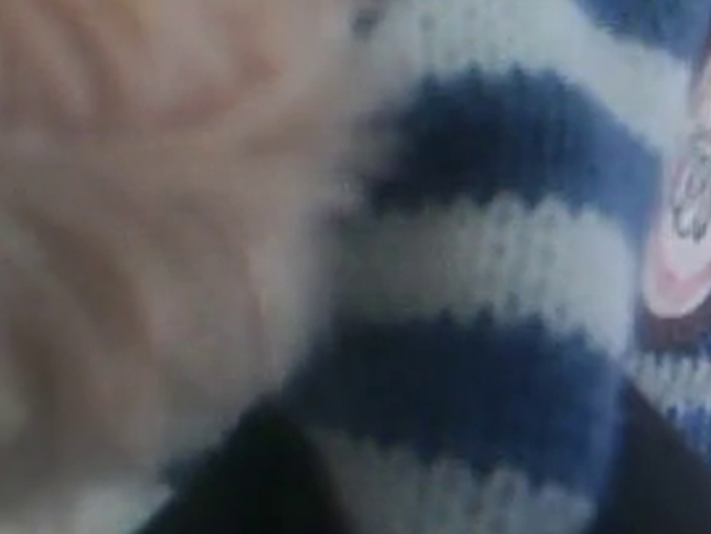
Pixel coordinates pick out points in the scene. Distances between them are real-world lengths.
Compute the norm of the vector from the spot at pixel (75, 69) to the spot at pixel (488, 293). About 1.3 in.
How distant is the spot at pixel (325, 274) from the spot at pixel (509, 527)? About 0.8 in.
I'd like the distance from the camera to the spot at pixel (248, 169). About 3.7 in.
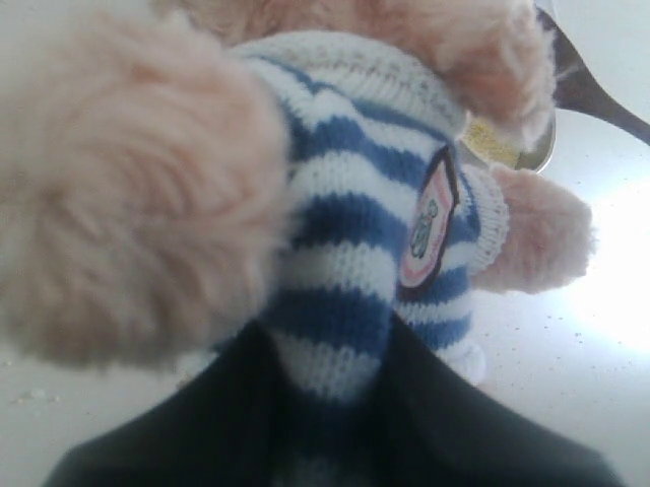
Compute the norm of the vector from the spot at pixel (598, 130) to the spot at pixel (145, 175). About 23.4 in.
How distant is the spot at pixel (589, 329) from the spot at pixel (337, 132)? About 17.2 in.
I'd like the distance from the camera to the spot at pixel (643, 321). About 19.8 in.
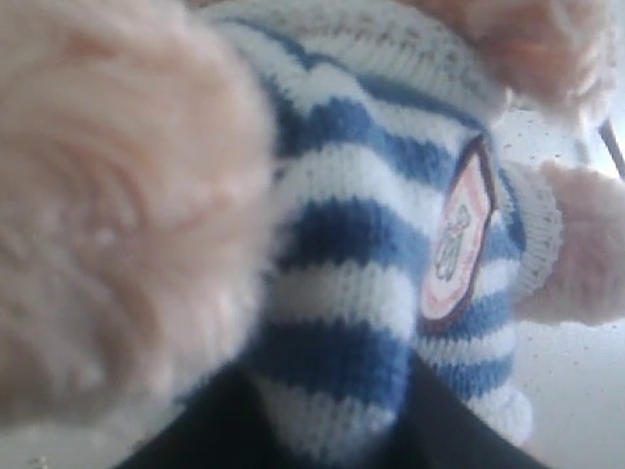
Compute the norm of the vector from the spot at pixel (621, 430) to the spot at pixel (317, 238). About 15.8 in.
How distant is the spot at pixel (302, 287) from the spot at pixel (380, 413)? About 0.7 in.
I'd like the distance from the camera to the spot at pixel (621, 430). About 16.2 in.
